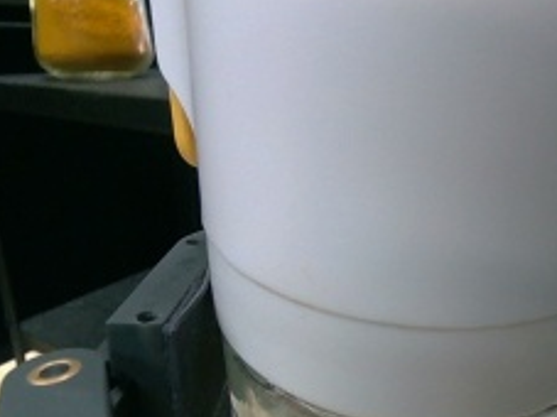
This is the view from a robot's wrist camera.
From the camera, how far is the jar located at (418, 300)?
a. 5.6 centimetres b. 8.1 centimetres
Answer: a. 5.6 centimetres
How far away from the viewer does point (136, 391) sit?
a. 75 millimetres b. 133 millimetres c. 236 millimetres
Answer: a. 75 millimetres
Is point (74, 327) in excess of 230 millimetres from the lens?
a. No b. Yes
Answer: b. Yes
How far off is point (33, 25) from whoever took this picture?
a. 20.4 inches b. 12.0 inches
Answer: b. 12.0 inches
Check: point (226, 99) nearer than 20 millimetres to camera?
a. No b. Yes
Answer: a. No
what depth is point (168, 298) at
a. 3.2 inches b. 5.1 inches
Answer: a. 3.2 inches
